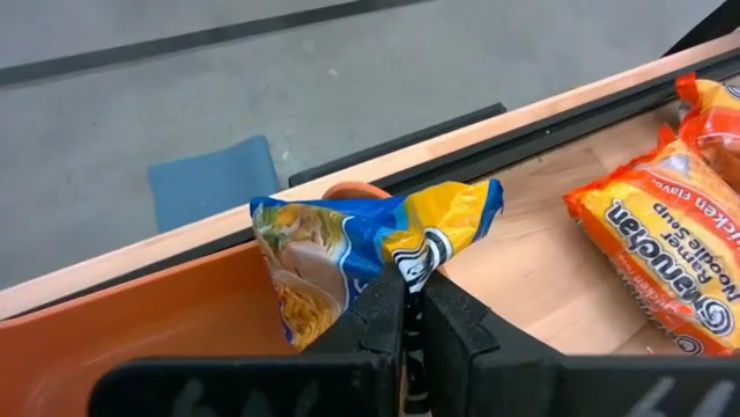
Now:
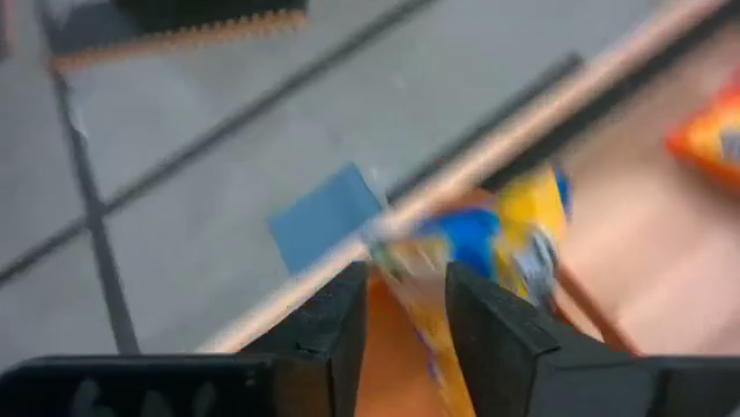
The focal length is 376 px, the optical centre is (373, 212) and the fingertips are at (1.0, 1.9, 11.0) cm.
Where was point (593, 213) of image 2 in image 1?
[486, 245]
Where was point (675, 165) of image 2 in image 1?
[569, 221]
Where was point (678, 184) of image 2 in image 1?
[567, 239]
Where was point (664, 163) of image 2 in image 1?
[559, 217]
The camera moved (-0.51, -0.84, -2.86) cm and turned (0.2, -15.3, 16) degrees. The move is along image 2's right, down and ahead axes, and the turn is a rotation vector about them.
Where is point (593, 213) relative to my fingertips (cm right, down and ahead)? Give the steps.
In image 1: (486, 245)
Lens distortion: small, but the shift is too small to rely on once the turn is undone
Depth ≈ 24.1 cm
Right of the camera ≈ 14.3 cm
Down from the camera ≈ 0.1 cm
Offset = (right, down, depth) - fingertips = (14.3, 0.1, 24.1) - (1.0, 1.9, 11.0) = (13.3, -1.8, 13.1) cm
If I closed now, would that point be between the fingertips? no
